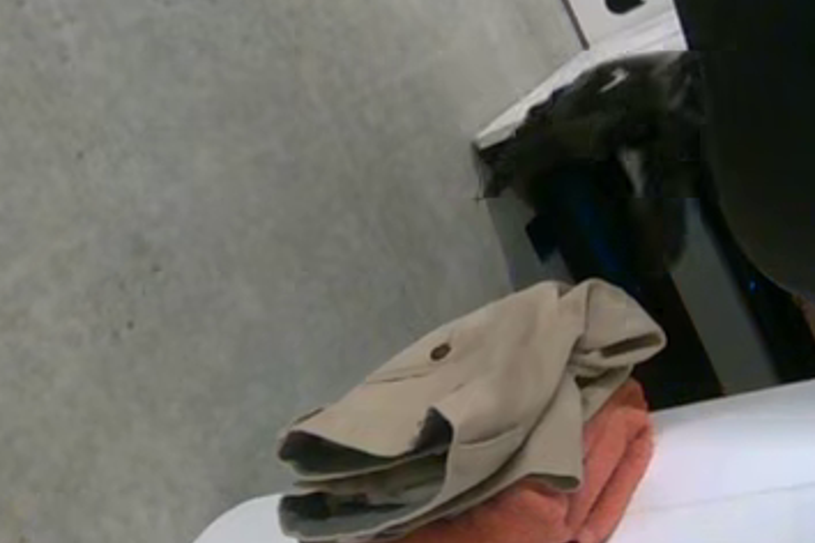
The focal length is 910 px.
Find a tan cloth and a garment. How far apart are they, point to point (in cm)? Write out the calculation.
Tan cloth: at (482, 408), depth ≈ 52.0 cm
Garment: at (537, 528), depth ≈ 51.3 cm
Difference in the image plane ≈ 7.4 cm
Depth difference = 52.0 - 51.3 = 0.7 cm
Distance = √(difference in the image plane² + depth difference²) = √(7.4² + 0.7²) = 7.4 cm
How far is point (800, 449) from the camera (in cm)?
54.6
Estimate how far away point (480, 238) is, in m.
1.624
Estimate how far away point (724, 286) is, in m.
1.582
